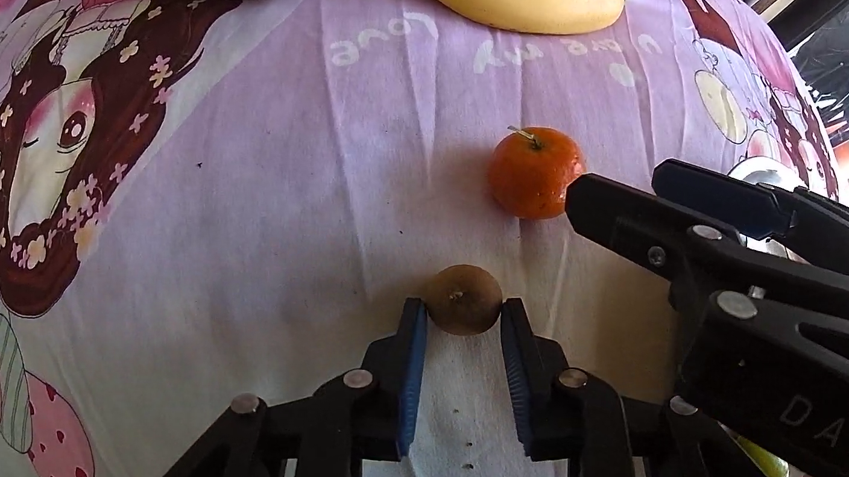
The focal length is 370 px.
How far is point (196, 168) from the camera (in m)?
0.116
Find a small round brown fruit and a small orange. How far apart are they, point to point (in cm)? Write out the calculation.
Small round brown fruit: at (462, 297), depth: about 11.3 cm
Small orange: at (533, 167), depth: about 12.8 cm
Offset in the image plane: about 4.9 cm
Depth offset = 12.8 - 11.3 = 1.5 cm
Distance = sqrt(offset in the image plane^2 + depth offset^2) = sqrt(4.9^2 + 1.5^2) = 5.1 cm
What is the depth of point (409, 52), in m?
0.153
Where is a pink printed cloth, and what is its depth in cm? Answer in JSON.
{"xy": [218, 194], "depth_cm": 11.6}
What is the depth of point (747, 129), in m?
0.211
